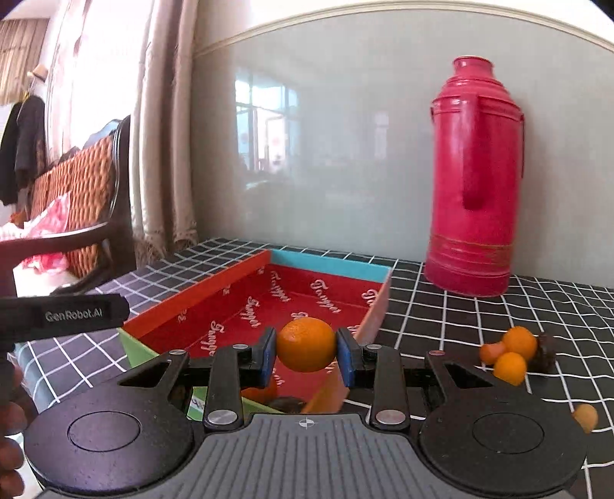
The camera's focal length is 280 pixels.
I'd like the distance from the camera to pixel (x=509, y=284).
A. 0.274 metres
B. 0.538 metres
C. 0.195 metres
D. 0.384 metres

D.

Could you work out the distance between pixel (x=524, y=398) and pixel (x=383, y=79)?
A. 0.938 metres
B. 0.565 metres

B.

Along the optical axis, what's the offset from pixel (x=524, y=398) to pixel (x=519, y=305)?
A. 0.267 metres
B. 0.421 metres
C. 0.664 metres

A.

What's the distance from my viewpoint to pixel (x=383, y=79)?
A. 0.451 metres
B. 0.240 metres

A.

